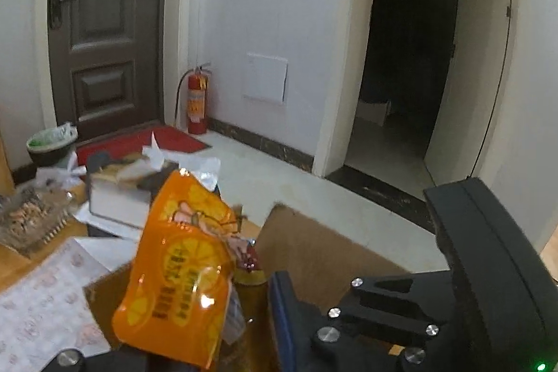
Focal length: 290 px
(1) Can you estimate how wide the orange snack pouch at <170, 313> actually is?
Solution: 0.033 m
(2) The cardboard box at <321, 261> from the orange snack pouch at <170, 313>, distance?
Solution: 0.167 m
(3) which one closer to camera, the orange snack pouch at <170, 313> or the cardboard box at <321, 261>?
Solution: the orange snack pouch
